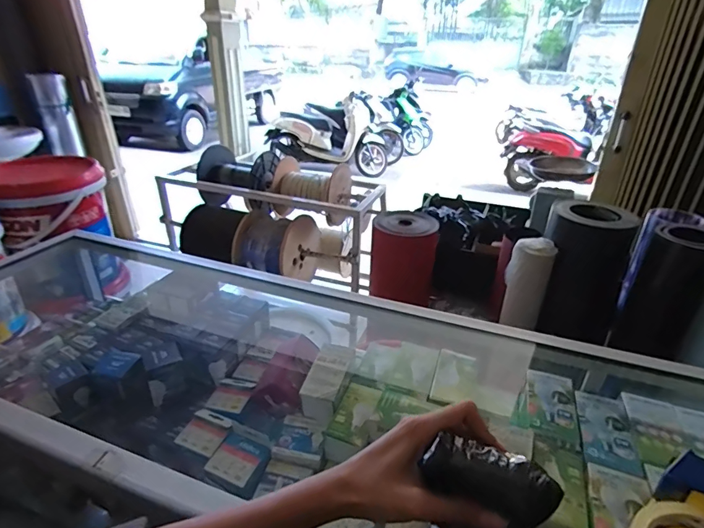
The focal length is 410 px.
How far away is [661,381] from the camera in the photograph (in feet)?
1.794

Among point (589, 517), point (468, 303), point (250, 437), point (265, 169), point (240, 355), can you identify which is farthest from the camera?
point (265, 169)

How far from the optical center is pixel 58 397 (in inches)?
23.46

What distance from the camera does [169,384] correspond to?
2.040ft

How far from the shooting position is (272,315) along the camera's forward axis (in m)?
1.176

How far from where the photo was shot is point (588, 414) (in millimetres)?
552

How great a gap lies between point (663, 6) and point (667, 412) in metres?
2.064

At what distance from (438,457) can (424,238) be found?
129.7 centimetres

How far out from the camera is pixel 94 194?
4.115 ft

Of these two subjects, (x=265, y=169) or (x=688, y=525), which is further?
(x=265, y=169)

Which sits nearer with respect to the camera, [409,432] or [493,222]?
[409,432]

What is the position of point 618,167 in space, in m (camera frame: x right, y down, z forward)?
(1.386, -0.504, 2.132)

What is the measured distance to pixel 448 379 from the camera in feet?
2.029

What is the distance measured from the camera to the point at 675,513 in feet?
1.033

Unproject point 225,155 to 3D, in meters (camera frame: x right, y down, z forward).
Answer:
(-0.660, -0.567, 2.139)

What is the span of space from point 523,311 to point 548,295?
3.66 inches

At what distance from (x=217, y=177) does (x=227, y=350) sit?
1.549 metres

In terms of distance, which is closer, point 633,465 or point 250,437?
point 633,465

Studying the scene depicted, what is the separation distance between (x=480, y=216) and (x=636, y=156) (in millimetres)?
938

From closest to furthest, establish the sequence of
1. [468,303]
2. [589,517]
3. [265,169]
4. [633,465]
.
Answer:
[589,517]
[633,465]
[468,303]
[265,169]

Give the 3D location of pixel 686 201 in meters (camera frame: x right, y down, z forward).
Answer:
(1.761, -0.327, 2.158)

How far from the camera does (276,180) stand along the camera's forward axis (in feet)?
6.150

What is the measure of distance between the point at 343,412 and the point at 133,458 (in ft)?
0.876
